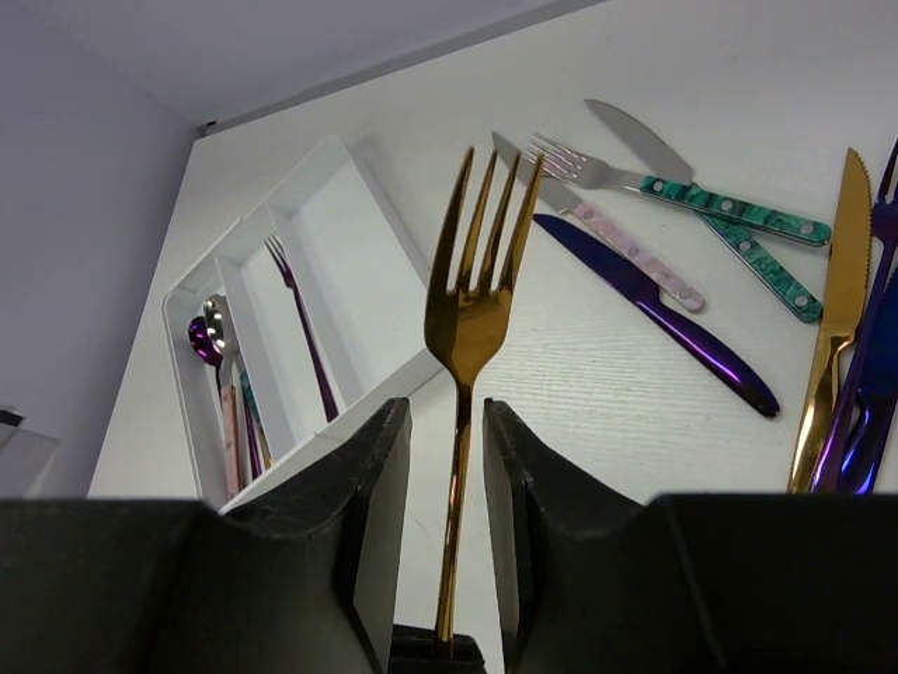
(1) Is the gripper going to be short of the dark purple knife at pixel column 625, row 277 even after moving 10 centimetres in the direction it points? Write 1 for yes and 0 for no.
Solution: 1
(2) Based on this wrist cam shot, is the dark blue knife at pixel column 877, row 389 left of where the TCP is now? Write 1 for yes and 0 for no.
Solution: 0
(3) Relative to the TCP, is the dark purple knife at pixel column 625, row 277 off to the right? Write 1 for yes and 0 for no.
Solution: 1
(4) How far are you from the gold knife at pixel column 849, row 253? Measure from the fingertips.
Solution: Approximately 27.5 centimetres
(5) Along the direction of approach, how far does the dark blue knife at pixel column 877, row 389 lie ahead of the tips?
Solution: Approximately 7.8 centimetres
